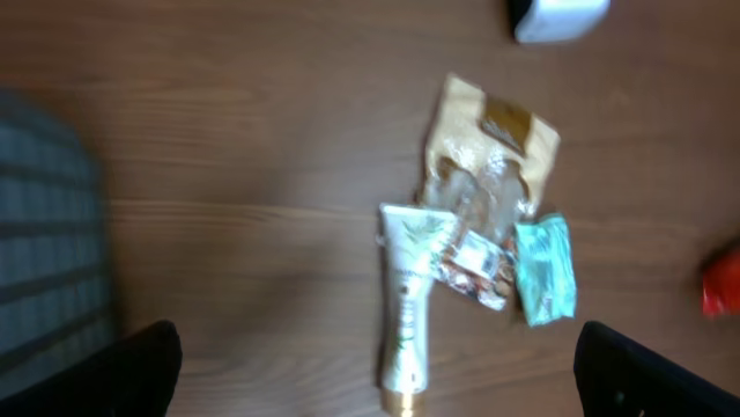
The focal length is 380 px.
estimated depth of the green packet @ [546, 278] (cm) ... 42.6
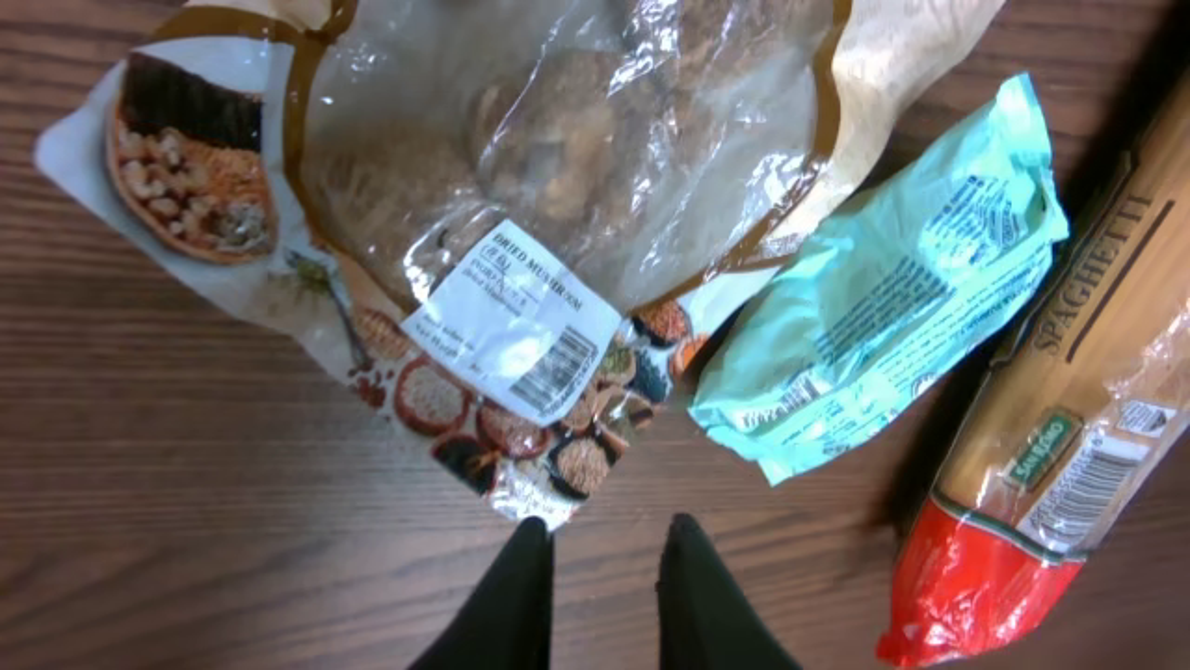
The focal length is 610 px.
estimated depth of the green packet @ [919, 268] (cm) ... 16.6
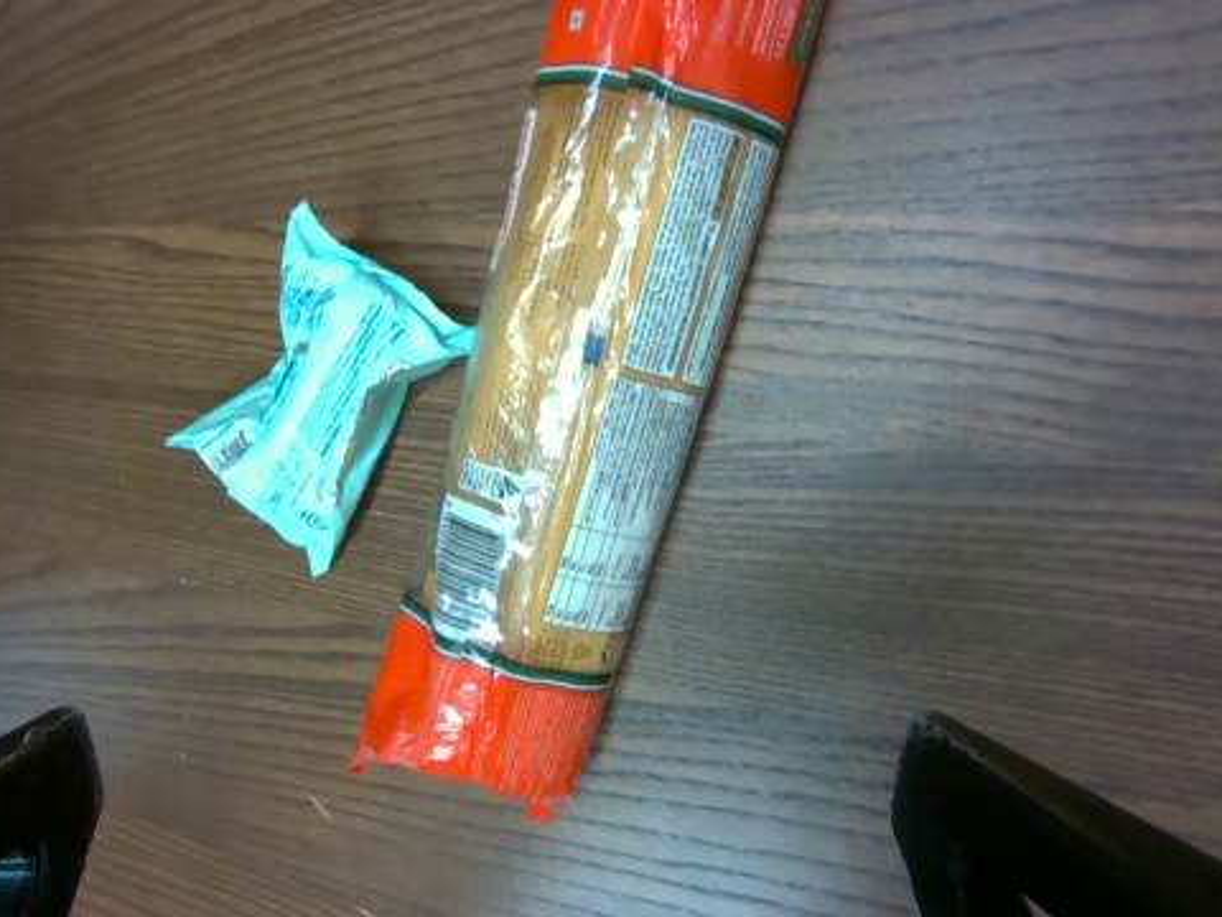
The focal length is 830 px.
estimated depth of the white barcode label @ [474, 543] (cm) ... 26.3
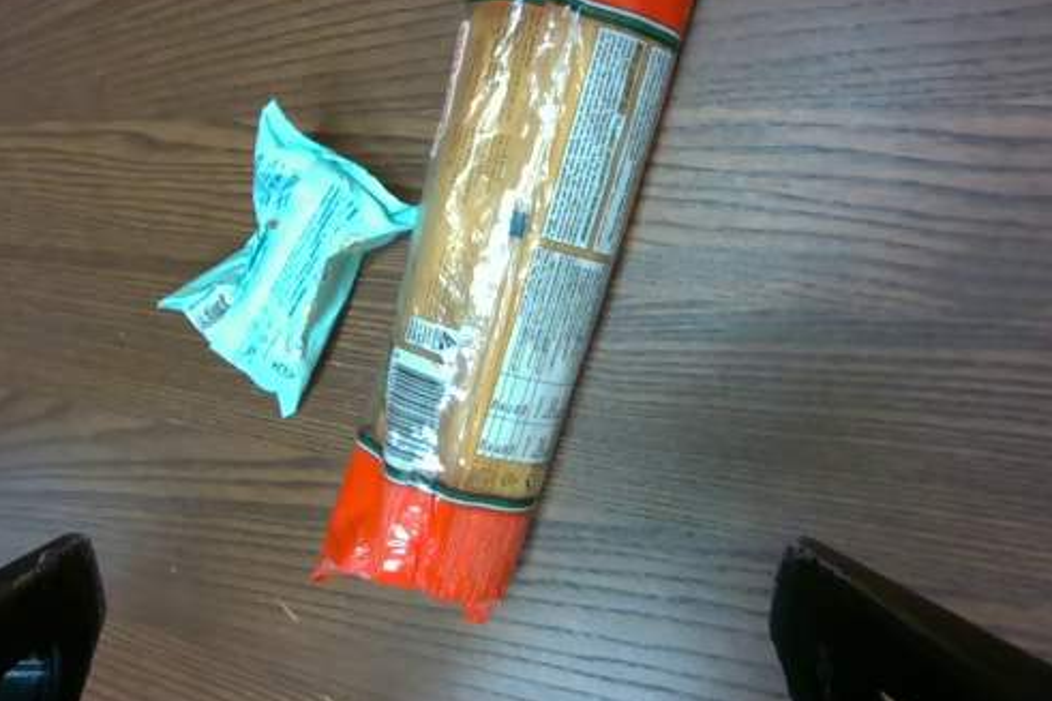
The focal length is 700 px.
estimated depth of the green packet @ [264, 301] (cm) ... 31.1
